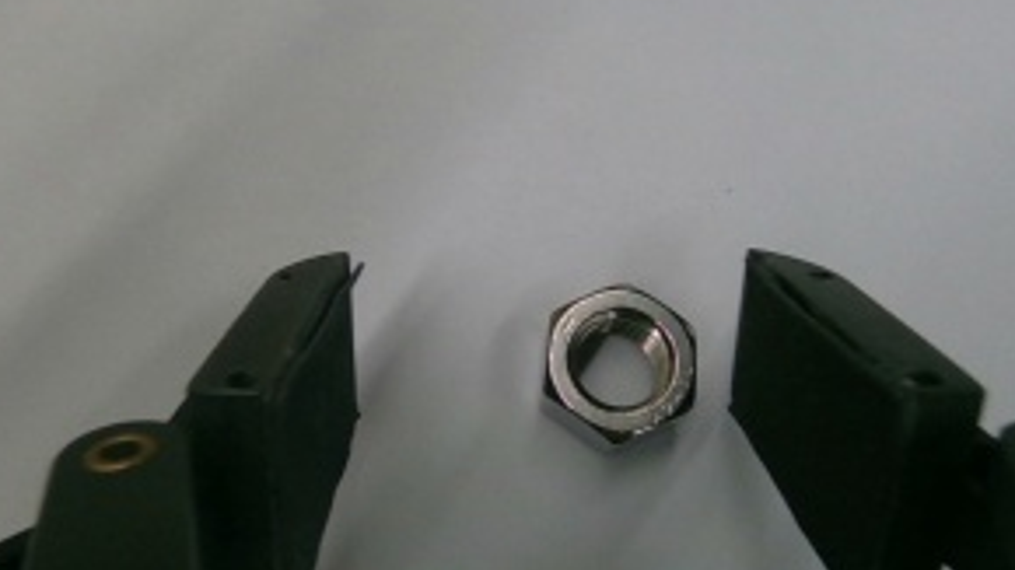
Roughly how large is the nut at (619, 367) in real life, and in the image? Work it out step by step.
Actual size: about 2.3 cm
Endpoints: (619, 288), (619, 445)
Apparent size = 445 - 288 = 157 px
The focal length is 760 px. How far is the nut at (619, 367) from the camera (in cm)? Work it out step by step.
Depth = focal length * actual size / apparent size = 760 * 2.3 / 157 = 11.1 cm
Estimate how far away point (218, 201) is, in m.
0.128
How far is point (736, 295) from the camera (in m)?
0.120
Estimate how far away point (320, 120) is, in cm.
13.4
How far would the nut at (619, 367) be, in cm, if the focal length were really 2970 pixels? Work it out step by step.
Depth = focal length * actual size / apparent size = 2970 * 2.3 / 157 = 43.5 cm
